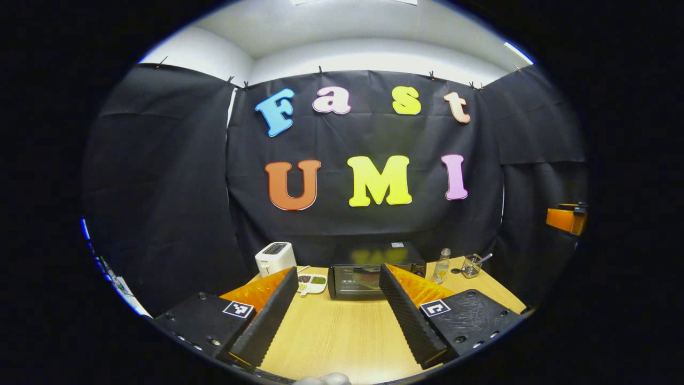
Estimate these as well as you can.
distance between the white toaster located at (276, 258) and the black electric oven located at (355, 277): 31 centimetres
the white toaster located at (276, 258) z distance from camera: 59 centimetres
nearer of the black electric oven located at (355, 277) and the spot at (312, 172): The black electric oven located at (355, 277)
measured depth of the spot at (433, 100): 76 centimetres
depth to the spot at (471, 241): 77 centimetres
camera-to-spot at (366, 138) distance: 82 centimetres
